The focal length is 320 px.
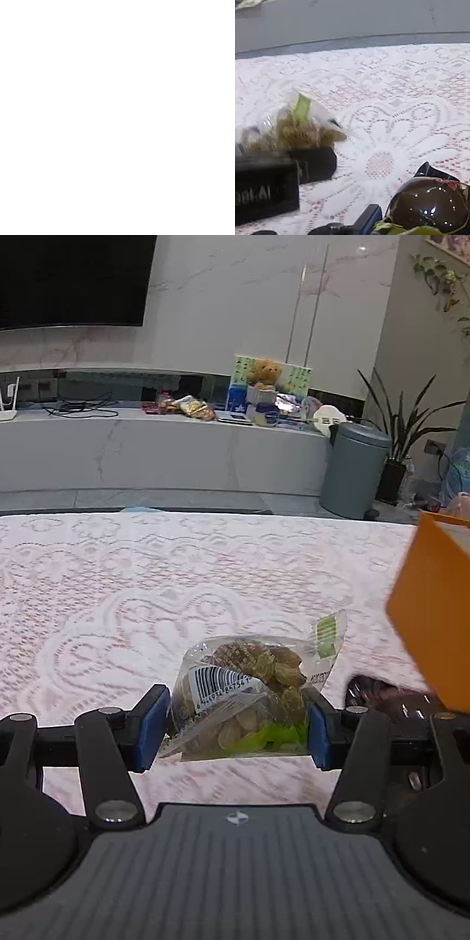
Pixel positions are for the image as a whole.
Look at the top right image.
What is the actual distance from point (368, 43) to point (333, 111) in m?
1.385

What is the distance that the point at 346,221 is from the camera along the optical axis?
0.273 metres

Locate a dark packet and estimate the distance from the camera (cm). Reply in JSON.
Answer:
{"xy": [429, 205], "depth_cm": 12.8}

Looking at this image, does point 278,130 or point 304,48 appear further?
point 304,48

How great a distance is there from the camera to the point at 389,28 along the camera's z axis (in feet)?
5.738

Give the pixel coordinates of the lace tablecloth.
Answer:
(433, 104)

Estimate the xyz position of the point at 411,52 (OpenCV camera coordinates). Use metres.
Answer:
(0.095, -0.108, 0.526)

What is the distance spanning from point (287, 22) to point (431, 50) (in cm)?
155.5

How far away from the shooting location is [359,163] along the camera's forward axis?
0.332 m

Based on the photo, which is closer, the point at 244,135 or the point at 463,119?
the point at 244,135

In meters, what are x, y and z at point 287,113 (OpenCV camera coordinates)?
(-0.035, -0.002, 0.172)

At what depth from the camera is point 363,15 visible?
1.752 m

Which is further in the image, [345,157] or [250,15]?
[250,15]

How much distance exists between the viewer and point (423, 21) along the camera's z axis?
166.9cm

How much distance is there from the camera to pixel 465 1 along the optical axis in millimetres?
1531

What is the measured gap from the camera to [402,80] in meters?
0.456

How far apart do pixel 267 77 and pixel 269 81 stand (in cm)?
2.5

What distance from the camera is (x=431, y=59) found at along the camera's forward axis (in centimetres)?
49.3

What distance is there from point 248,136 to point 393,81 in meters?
0.314
